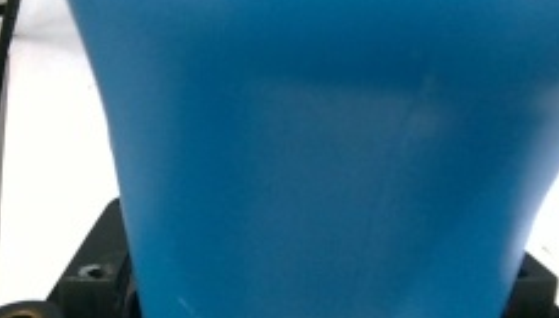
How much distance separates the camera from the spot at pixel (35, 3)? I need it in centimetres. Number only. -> 50.7
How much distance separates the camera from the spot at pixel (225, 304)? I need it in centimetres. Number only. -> 5.8
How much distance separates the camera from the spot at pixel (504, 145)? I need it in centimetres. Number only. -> 4.6
